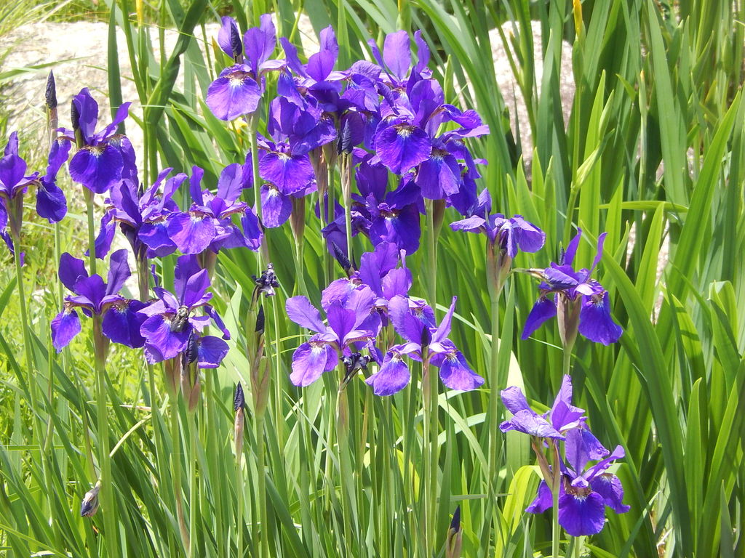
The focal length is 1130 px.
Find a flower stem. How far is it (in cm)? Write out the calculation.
Pixel: (493, 389)
Endpoints: (493, 251), (495, 532)
Apparent size = sqrt((495 - 493)^2 + (532 - 251)^2) = 281 px
True size: about 23.1 cm
Distance = focal length * true size / apparent size = 1130 * 23.1 / 281 = 92.9 cm
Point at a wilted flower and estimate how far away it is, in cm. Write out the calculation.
Pixel: (546, 421)
Endpoints: (509, 411), (584, 413)
Apparent size = sqrt((584 - 509)^2 + (413 - 411)^2) = 75 px
True size: about 5.7 cm
Distance = focal length * true size / apparent size = 1130 * 5.7 / 75 = 85.9 cm
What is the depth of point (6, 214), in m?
0.958
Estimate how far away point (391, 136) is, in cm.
88.8
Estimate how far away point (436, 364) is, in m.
0.881
